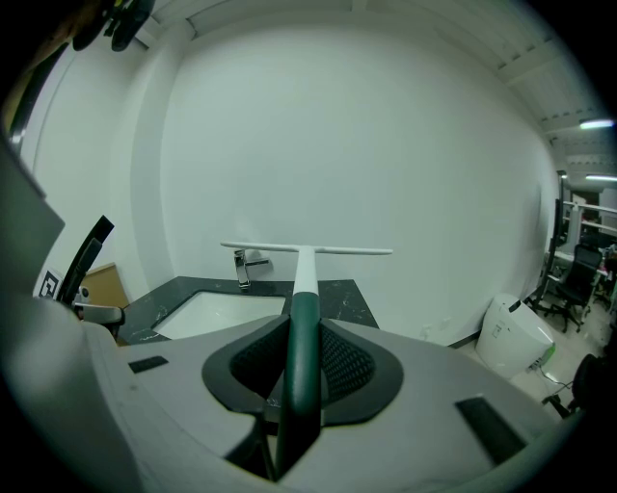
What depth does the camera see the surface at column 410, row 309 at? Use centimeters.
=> 66.5 cm
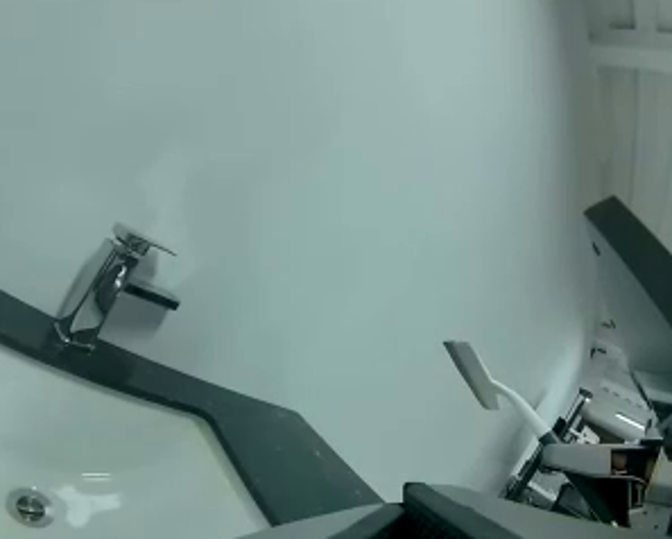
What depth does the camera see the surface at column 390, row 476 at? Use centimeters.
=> 114.0 cm
